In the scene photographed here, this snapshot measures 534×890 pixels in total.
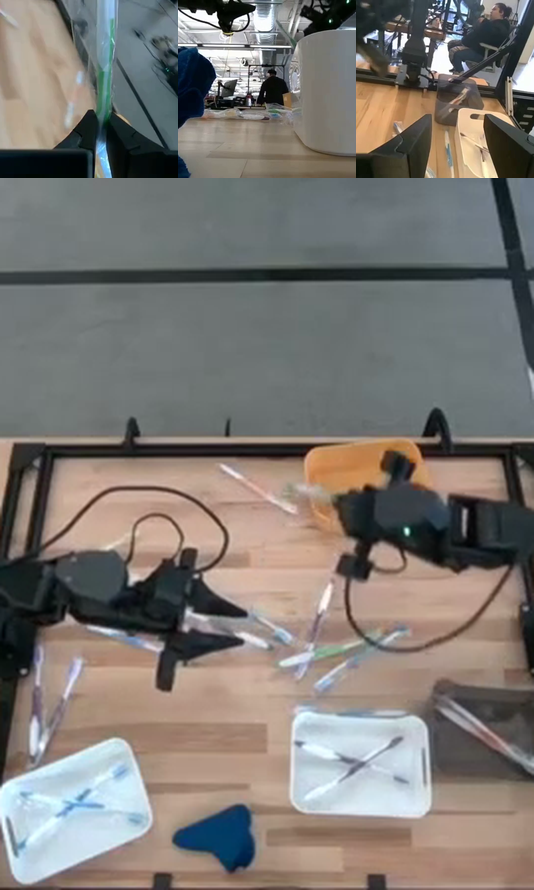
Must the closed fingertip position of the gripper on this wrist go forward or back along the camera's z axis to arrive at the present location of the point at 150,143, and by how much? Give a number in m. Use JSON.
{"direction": "back", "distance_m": 0.046}

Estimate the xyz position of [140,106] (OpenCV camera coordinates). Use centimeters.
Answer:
(62.4, 21.2, 195.6)

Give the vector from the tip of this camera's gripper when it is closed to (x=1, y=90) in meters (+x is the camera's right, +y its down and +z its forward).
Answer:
(-0.174, -0.016, 0.192)

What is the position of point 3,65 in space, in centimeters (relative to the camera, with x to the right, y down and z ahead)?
(-17.8, -4.9, 33.0)

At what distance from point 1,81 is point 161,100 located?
2.288 meters

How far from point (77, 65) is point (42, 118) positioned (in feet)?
0.634

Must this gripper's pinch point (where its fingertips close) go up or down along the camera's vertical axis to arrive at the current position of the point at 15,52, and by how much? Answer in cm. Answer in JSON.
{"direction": "up", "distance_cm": 10.2}

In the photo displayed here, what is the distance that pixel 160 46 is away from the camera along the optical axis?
328.8 cm

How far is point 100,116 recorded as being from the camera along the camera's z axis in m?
0.095

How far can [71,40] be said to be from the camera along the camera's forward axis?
0.492 m

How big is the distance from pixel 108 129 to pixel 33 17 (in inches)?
18.48

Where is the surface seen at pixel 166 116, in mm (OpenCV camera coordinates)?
(1020, 353, 2120)

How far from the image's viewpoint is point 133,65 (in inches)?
94.11

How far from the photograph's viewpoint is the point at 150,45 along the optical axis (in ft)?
10.123

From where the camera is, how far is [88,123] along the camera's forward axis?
8.2 cm

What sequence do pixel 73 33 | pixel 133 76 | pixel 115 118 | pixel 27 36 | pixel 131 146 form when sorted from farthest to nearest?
pixel 133 76 > pixel 73 33 > pixel 27 36 > pixel 115 118 > pixel 131 146

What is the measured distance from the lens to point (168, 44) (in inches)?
132.65

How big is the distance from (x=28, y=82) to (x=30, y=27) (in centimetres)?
17.7

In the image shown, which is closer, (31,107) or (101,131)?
(101,131)

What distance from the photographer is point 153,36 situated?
11.294 feet

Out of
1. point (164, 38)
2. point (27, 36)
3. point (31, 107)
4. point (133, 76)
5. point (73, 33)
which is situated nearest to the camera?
point (31, 107)

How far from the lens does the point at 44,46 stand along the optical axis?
0.421 meters

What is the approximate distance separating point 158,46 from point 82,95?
335.5 cm

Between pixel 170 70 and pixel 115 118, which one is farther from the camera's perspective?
pixel 170 70

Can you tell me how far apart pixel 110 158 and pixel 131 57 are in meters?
2.549

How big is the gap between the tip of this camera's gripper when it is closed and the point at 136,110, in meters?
1.868

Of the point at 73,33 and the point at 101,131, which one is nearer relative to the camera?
the point at 101,131
